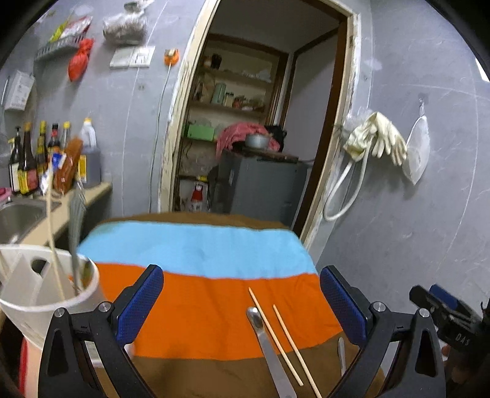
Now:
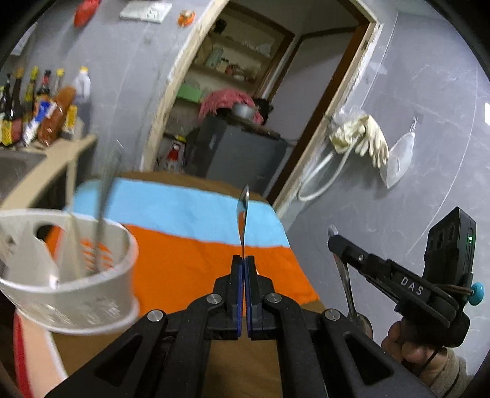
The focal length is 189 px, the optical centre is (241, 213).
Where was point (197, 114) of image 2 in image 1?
[214, 152]
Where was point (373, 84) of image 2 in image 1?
[372, 79]
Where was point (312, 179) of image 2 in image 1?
[335, 195]
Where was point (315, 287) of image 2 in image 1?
hidden
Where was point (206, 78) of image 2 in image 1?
[215, 115]
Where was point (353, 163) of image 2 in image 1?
[374, 168]
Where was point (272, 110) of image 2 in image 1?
[285, 135]
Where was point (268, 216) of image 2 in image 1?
[289, 243]
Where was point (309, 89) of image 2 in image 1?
[315, 104]
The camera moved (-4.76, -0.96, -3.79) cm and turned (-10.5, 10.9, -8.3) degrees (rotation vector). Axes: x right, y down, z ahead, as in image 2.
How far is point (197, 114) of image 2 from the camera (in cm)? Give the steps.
Match in image 1: (214, 152)
Lens distortion: too large to triangulate
Depth by eye ≈ 170.5 cm
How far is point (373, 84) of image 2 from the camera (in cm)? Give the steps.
Match in image 1: (372, 79)
Lens distortion: too large to triangulate
Depth by eye ≈ 63.6 cm
